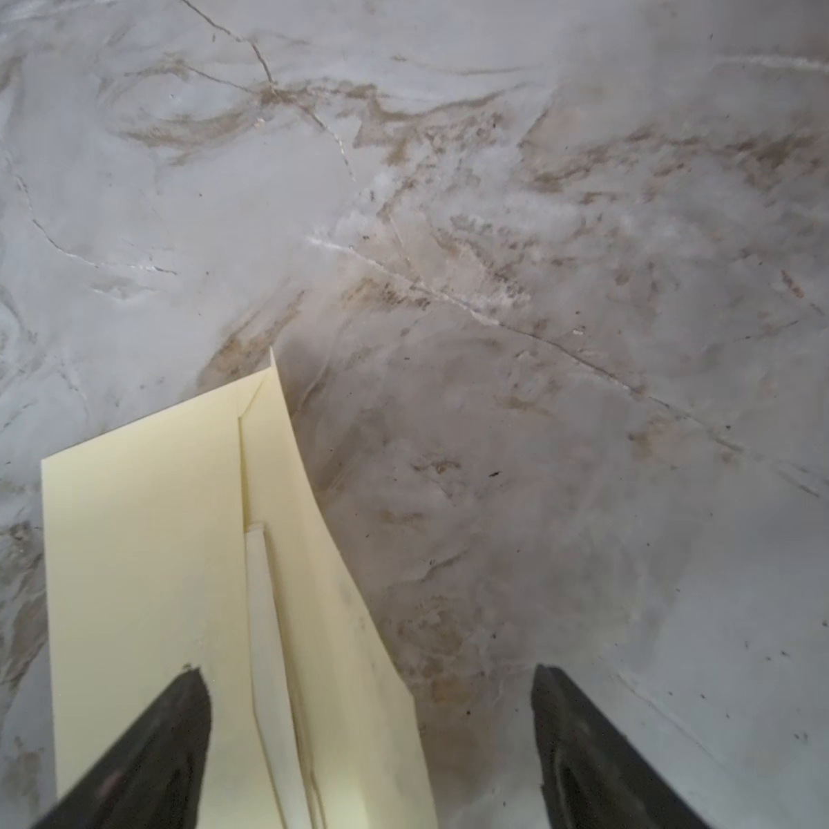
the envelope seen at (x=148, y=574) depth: 171 mm
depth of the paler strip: 153 mm
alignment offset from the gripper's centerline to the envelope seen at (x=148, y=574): left by 80 mm, then down by 31 mm
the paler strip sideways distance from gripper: left by 33 mm
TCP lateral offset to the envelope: left by 80 mm
